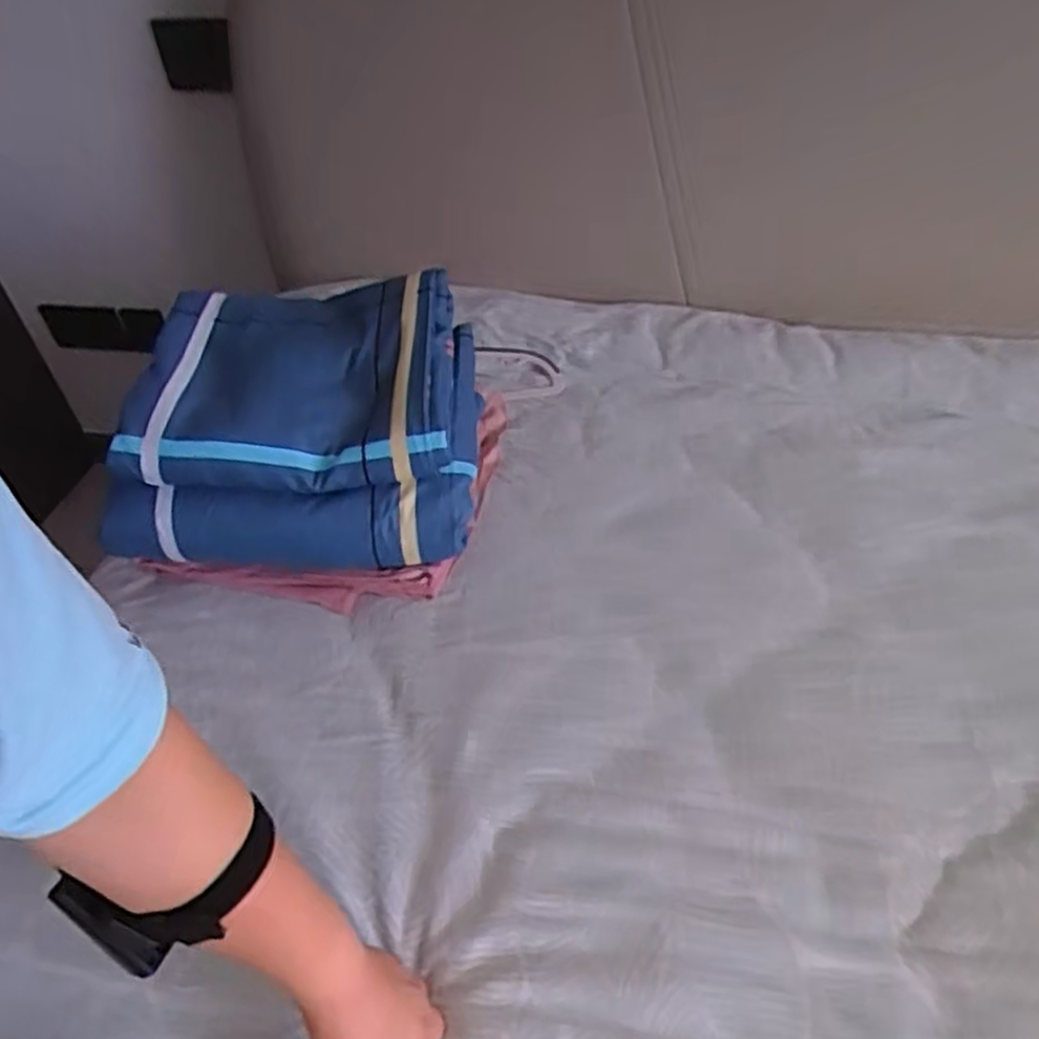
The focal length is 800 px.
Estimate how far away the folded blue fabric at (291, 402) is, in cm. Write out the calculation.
Opposite edges: (107, 450), (479, 447)
Real span ≈ 37.2 cm
Apparent span = √((479 - 107)² + (450 - 447)²) = 372 px
Distance = focal length × real span / apparent span = 800 × 37.2 / 372 = 80.0 cm
